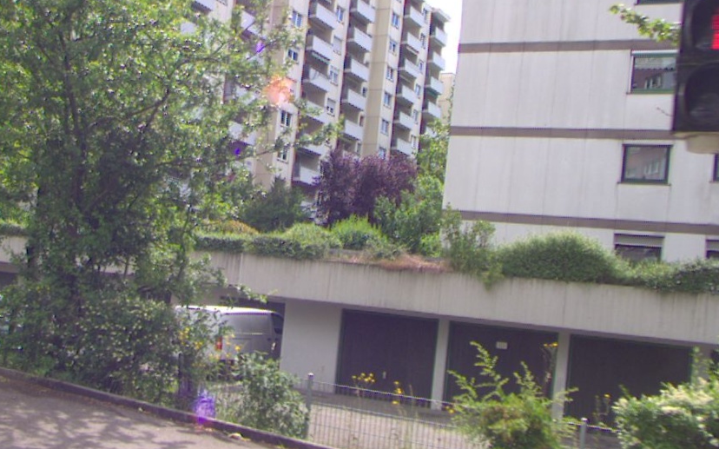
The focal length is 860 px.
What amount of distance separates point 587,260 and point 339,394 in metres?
6.73

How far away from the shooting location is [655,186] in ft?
93.6

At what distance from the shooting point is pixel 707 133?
3671 millimetres

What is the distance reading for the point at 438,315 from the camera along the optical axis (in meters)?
21.3

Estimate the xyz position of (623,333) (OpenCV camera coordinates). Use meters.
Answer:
(5.61, 2.30, 19.82)

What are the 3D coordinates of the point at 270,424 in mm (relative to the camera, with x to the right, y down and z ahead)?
(-853, 1826, 8060)

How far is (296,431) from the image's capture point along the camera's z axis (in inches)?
316

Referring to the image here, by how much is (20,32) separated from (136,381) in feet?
11.0

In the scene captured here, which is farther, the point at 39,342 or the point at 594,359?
the point at 594,359

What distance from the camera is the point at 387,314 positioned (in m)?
22.2

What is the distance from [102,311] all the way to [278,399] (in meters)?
1.96

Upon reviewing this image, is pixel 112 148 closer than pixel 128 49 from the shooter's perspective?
No

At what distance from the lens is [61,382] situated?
8.23 metres

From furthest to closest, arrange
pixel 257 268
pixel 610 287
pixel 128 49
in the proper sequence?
1. pixel 257 268
2. pixel 610 287
3. pixel 128 49

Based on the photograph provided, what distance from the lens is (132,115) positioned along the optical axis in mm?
8655

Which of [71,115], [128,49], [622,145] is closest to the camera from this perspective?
[128,49]

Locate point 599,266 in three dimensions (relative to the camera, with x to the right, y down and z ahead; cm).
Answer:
(517, 91, 2014)

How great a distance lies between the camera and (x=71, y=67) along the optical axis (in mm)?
8900

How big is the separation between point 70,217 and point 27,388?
1.84m

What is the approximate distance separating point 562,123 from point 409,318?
1052cm

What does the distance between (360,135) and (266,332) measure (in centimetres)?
5706

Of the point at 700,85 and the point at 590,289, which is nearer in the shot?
the point at 700,85

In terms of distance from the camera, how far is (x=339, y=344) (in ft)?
73.2
